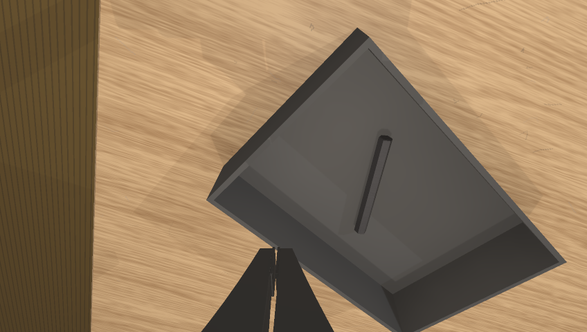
What's nearer the camera in this picture, the tray @ 419,207 or the spot at 54,58? Answer in a sentence.
The nearer one is the tray @ 419,207.
Distance from the spot at 54,58 to the tray @ 419,207? Tell me briefly.
Somewhere around 1.159 m.
How much distance separates the camera from the spot at 280,245? Tell me briefly.
0.191 m, roughly.
